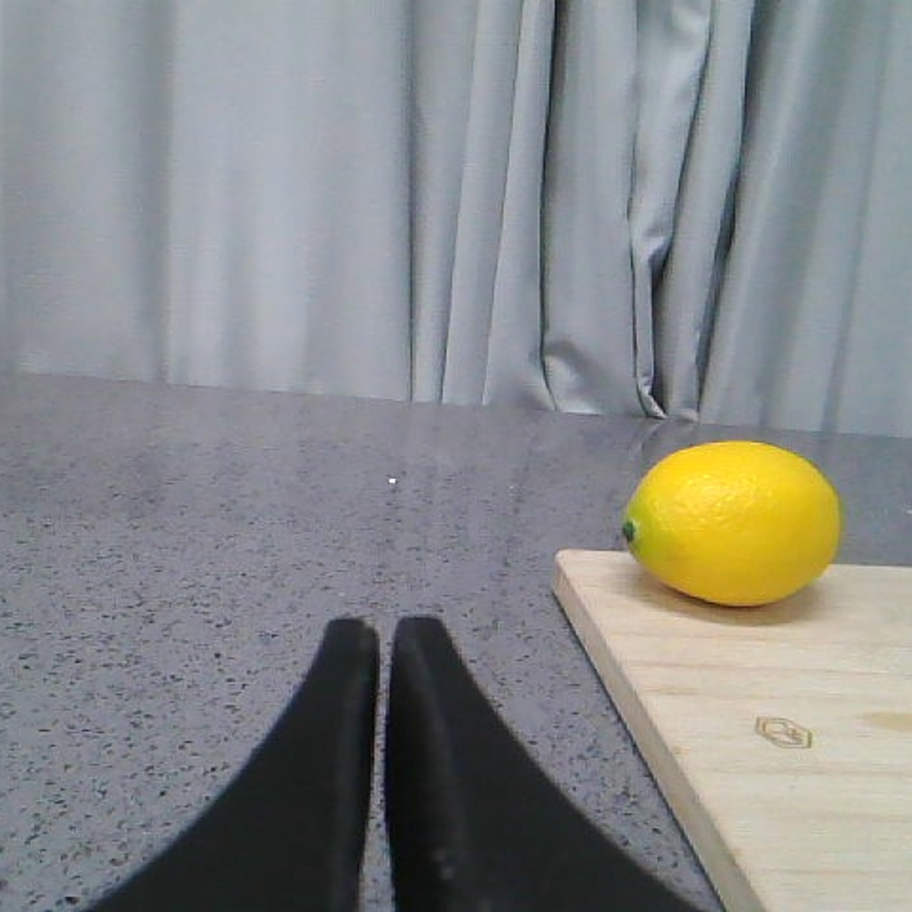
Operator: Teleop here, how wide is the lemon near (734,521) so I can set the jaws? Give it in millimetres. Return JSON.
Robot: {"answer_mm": 83}
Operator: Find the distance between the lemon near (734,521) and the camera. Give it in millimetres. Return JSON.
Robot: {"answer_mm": 356}
